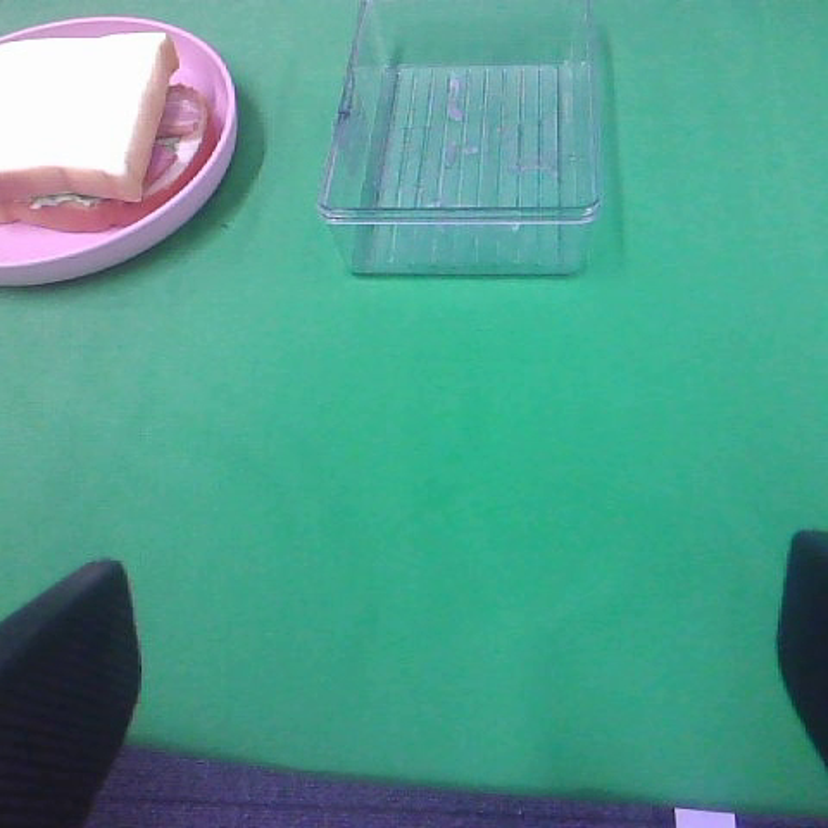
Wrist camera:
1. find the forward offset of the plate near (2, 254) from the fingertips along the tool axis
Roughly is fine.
For the fingertips to be even with the plate near (2, 254), the arm must advance 35 cm.
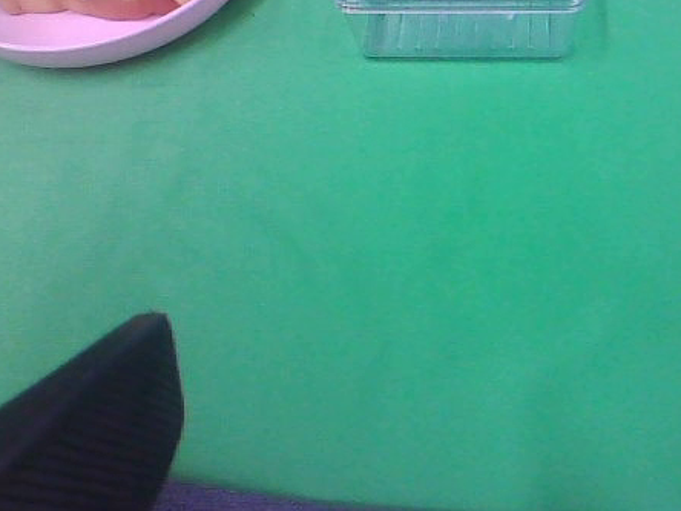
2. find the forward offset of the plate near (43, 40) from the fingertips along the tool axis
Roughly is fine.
For the fingertips to be even with the plate near (43, 40), the arm must advance 35 cm.
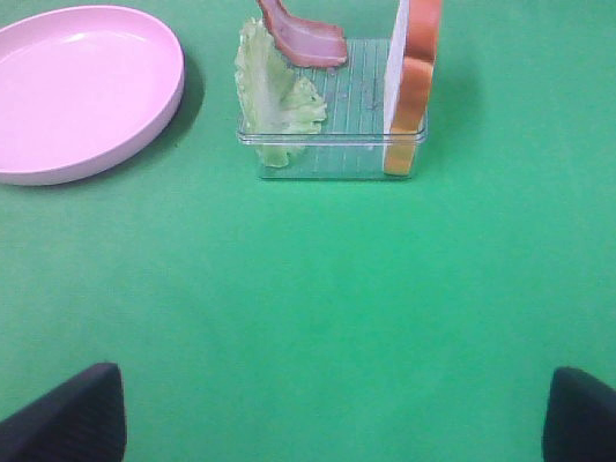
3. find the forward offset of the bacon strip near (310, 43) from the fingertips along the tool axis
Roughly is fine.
For the fingertips to be even with the bacon strip near (310, 43), the arm must advance 42 cm.
